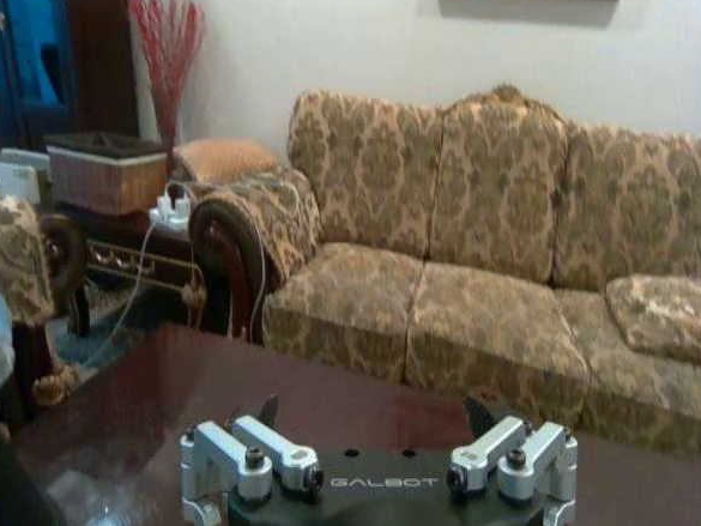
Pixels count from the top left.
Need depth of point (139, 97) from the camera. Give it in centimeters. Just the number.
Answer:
241.6
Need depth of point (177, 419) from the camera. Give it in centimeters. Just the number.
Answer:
75.7
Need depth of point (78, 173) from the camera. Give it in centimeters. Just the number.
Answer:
166.8
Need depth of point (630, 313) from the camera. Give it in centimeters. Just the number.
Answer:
132.8
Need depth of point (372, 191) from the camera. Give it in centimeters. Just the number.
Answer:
182.3
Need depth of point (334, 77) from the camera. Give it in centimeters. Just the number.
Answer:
209.0
